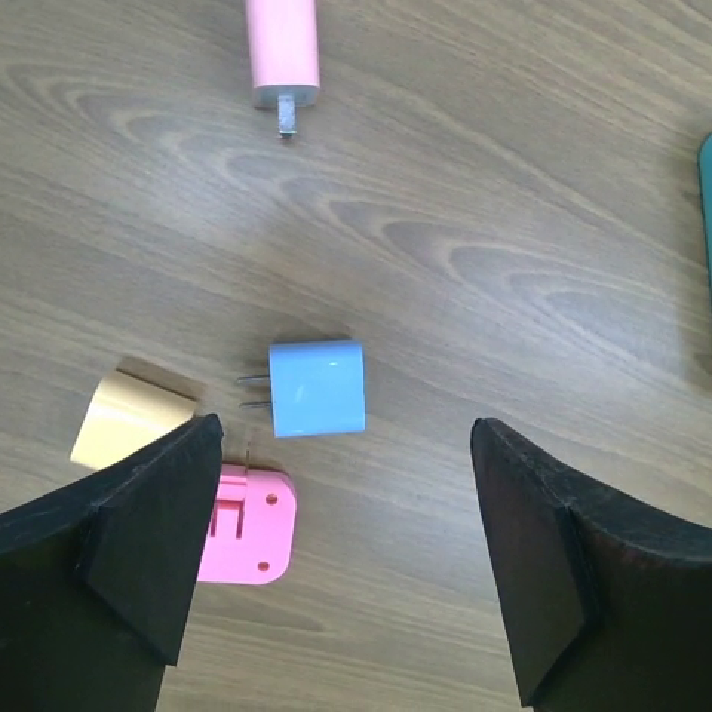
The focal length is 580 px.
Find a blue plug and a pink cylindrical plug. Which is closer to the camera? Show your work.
Blue plug: pixel (316, 386), depth ≈ 26.1 cm
Pink cylindrical plug: pixel (282, 45), depth ≈ 21.4 cm
Compare the depths: 21.4 < 26.1
Closer to the camera: pink cylindrical plug
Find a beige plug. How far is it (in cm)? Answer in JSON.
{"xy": [125, 422], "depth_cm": 25.0}
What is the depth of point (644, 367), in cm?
31.5
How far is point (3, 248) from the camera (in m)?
0.254
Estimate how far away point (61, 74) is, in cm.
24.3
